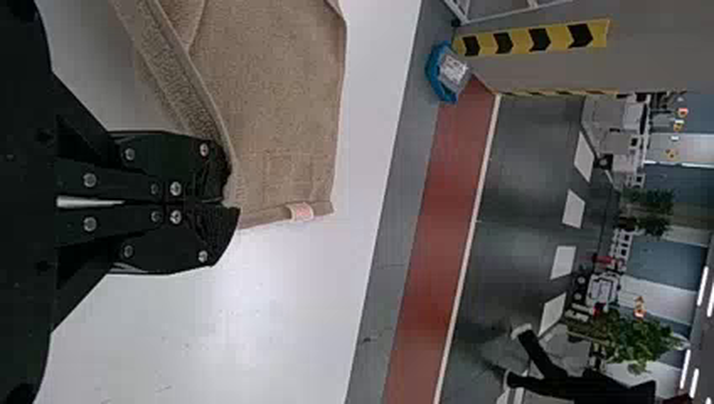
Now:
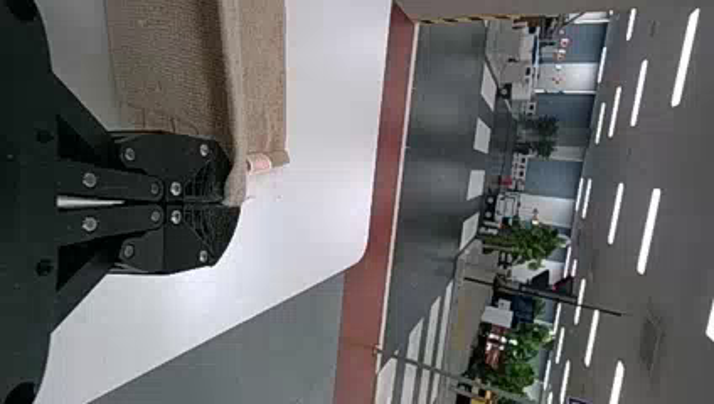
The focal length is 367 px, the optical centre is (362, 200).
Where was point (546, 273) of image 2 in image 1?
[651, 384]
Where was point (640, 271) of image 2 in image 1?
out of view
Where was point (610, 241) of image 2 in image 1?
out of view
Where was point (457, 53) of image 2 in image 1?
[546, 122]
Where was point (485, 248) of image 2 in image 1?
[572, 336]
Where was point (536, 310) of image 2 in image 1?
out of view
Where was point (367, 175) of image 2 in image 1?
[348, 317]
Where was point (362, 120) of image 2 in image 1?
[341, 254]
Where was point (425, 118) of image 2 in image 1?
[502, 189]
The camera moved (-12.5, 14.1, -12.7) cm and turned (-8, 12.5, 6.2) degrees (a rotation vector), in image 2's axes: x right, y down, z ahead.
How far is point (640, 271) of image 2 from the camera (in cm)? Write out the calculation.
Match in image 1: out of view, so can't triangulate
Estimated depth ≈ 532.1 cm
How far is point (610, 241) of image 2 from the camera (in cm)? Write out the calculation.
Match in image 1: out of view, so can't triangulate
Estimated depth ≈ 754.2 cm
